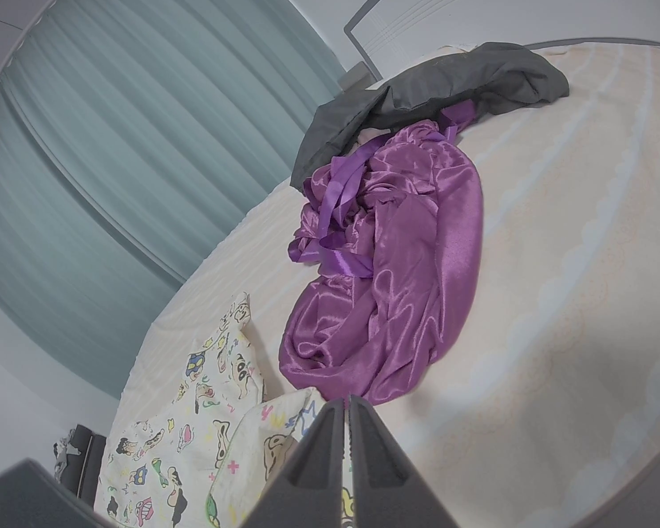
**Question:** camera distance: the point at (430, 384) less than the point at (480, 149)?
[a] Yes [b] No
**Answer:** a

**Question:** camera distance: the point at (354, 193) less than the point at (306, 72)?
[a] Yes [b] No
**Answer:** a

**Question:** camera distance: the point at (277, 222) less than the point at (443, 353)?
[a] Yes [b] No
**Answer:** b

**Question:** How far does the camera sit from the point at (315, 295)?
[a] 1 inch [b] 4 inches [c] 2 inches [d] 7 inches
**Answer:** d

